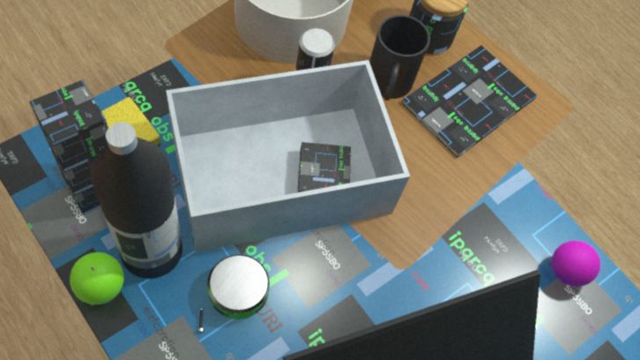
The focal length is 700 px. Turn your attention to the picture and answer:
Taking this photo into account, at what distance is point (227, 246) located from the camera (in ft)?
3.287

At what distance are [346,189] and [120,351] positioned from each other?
0.370 metres

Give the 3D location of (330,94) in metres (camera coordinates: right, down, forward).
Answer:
(0.016, -0.132, 1.082)

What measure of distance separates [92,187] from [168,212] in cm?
17.9

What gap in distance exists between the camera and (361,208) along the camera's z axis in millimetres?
1008

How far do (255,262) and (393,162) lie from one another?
0.788 feet

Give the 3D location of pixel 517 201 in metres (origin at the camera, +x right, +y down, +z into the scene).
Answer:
(0.307, 0.034, 1.092)

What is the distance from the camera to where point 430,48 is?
1.193 m

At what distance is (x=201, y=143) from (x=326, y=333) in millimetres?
351

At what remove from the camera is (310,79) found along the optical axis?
40.65 inches

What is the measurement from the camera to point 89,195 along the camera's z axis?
0.964m

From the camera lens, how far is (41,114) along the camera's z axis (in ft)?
2.747

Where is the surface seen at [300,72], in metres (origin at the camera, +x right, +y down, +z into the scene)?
(-0.029, -0.156, 1.014)

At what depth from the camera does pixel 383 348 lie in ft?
2.627

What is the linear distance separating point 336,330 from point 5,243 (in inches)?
52.73

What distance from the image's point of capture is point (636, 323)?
1.018m

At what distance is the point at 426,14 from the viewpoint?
44.65 inches

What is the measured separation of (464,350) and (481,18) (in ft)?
6.259
